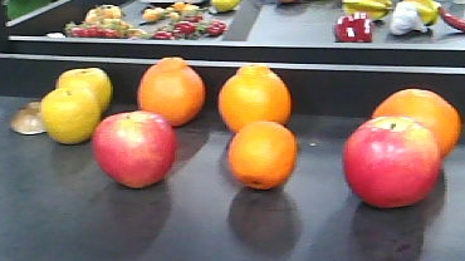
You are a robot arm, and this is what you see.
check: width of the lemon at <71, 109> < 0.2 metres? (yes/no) Yes.
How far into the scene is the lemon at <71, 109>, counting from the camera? 855 millimetres.
